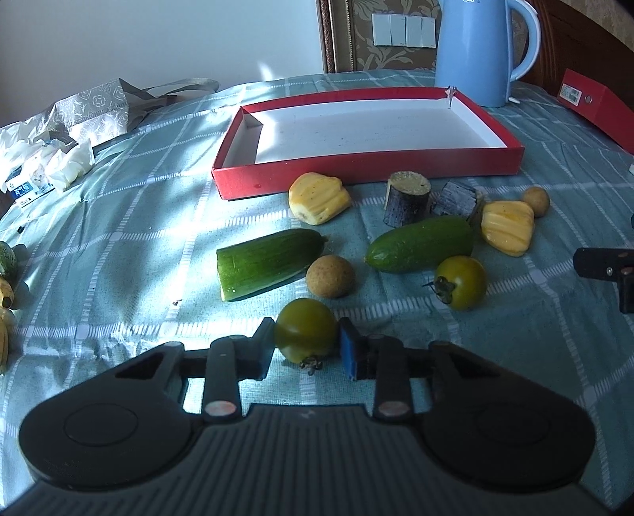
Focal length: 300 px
The actual distance between the green tomato at (305, 335) and the spot at (480, 80) is close to 52 centimeters.
The camera is separated from the green tomato at (305, 335) by 13 centimeters.
Relative to the spot at (402, 213), the spot at (250, 124) is further back by 17 centimeters.
The estimated depth of the spot at (507, 232) from the camera is 19 centimeters.
